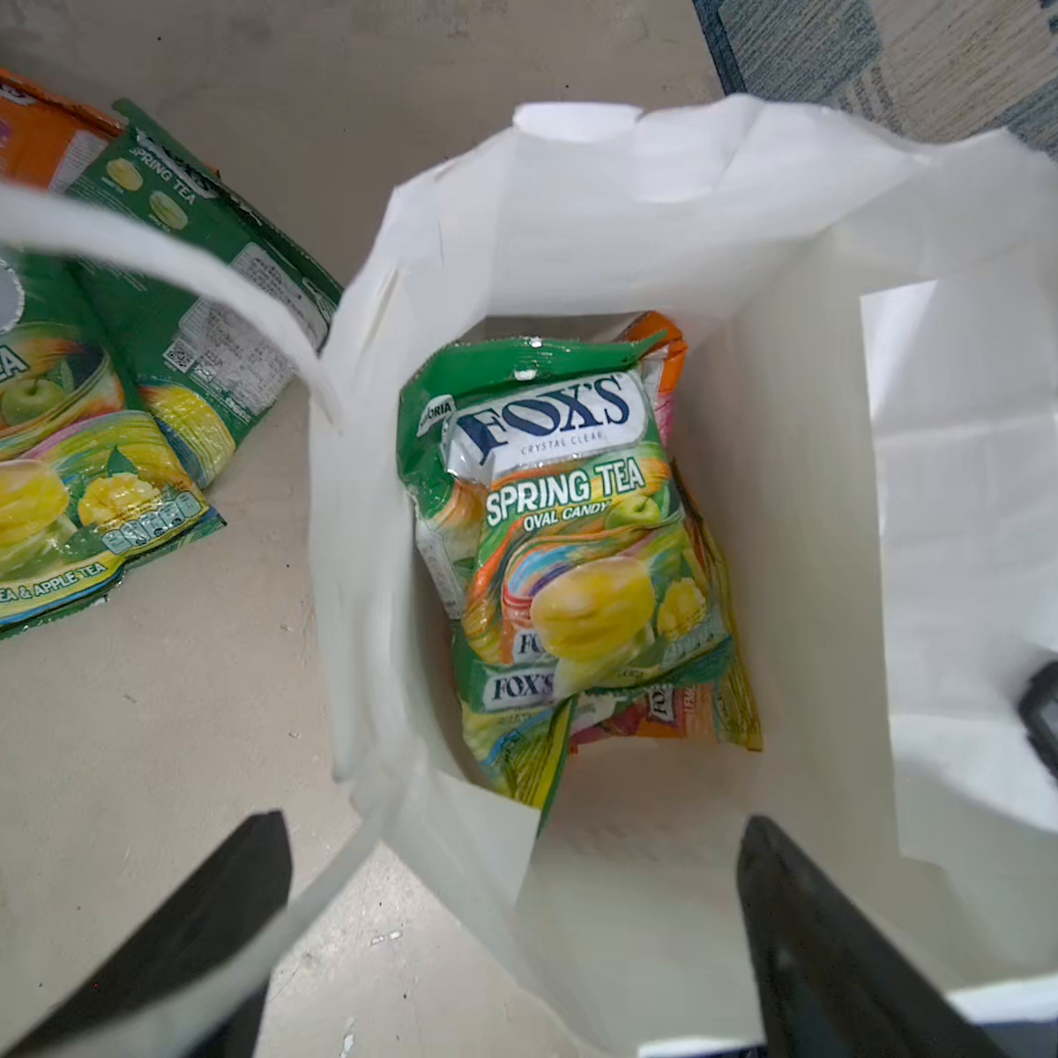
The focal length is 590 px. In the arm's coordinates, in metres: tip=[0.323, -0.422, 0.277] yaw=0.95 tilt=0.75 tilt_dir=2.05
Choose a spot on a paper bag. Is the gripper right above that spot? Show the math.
Paper bag: at (978, 549)
Going straight down, the gripper lands at: (333, 697)
Gap right in the picture: about 0.129 m
Gap up in the picture: about 0.052 m
Picture right, in the arm's axes = (cos(yaw), sin(yaw)) = (cos(0.95), sin(0.95)) = (0.582, 0.813)
Picture up, in the arm's axes = (-sin(yaw), cos(yaw)) = (-0.813, 0.582)
Move = gap right * picture right + gap up * picture up = 0.129 * (0.582, 0.813) + 0.052 * (-0.813, 0.582) = (0.033, 0.135) m
New position = tip + move = (0.323, -0.422) + (0.033, 0.135) = (0.356, -0.287) m
Distance to move = sqrt(0.033^2 + 0.135^2) = 0.139 m
Lined up (within 0.02 m)? 0.139 >= 0.02, so no
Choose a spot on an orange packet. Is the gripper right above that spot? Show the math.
Orange packet: at (661, 333)
Going straight down, the gripper lands at: (333, 697)
Gap right in the picture: about 0.093 m
Gap up in the picture: about 0.137 m
Picture right, in the arm's axes = (cos(yaw), sin(yaw)) = (cos(0.95), sin(0.95)) = (0.582, 0.813)
Picture up, in the arm's axes = (-sin(yaw), cos(yaw)) = (-0.813, 0.582)
Move = gap right * picture right + gap up * picture up = 0.093 * (0.582, 0.813) + 0.137 * (-0.813, 0.582) = (-0.057, 0.155) m
New position = tip + move = (0.323, -0.422) + (-0.057, 0.155) = (0.266, -0.267) m
Distance to move = sqrt((-0.057)^2 + 0.155^2) = 0.165 m
Lined up (within 0.02 m)? 0.165 >= 0.02, so no
